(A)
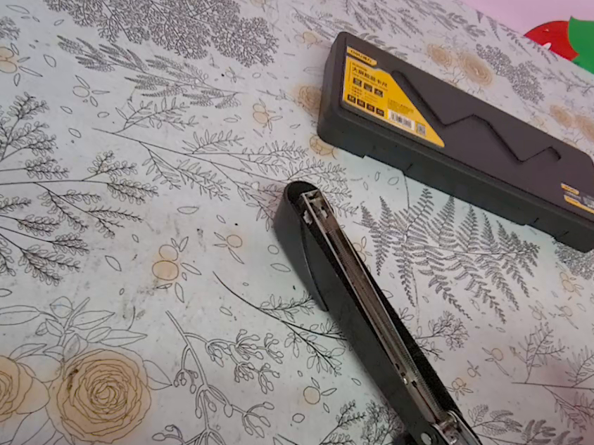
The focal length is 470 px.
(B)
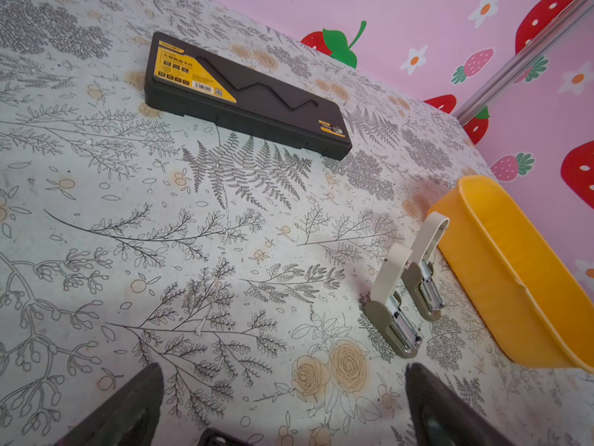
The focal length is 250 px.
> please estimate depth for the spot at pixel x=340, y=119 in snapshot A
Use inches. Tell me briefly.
It's 12.8 inches away.
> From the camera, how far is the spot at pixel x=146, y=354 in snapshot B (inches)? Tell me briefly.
Approximately 5.9 inches.
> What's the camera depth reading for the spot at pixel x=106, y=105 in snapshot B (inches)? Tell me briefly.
About 8.9 inches.
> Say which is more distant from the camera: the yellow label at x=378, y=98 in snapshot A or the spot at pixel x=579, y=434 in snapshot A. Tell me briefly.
That would be the yellow label at x=378, y=98 in snapshot A.
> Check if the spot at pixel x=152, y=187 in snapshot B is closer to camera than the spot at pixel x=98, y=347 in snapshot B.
no
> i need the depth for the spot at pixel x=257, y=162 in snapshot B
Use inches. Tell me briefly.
11.0 inches.
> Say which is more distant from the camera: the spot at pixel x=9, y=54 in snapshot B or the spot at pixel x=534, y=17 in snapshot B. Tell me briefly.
That's the spot at pixel x=534, y=17 in snapshot B.
